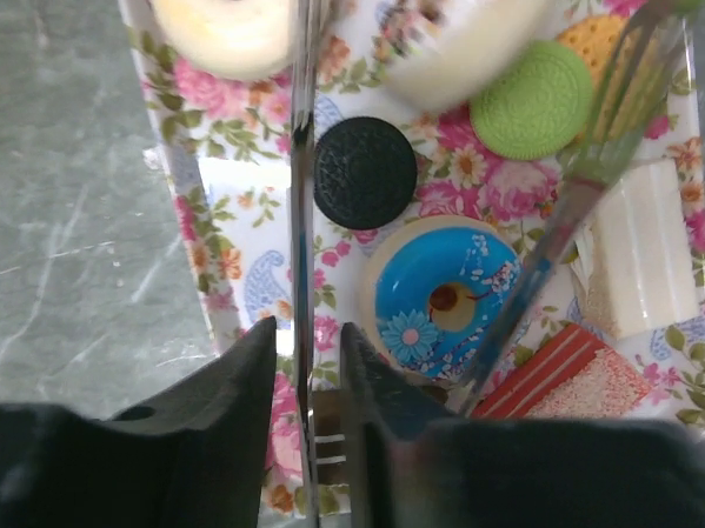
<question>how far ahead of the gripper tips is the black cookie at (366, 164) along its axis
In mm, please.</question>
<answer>approx. 73mm</answer>
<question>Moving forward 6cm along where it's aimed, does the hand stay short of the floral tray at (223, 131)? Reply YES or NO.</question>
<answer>YES</answer>
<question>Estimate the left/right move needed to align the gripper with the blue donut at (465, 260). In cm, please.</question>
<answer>right by 5.8cm</answer>
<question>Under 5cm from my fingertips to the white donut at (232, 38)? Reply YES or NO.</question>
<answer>NO</answer>
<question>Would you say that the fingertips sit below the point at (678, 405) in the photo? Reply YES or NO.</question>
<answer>NO</answer>
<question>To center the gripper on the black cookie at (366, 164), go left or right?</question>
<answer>right</answer>
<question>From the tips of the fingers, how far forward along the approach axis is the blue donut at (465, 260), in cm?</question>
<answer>approx. 3.5cm</answer>
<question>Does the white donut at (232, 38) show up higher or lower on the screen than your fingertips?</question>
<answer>higher</answer>
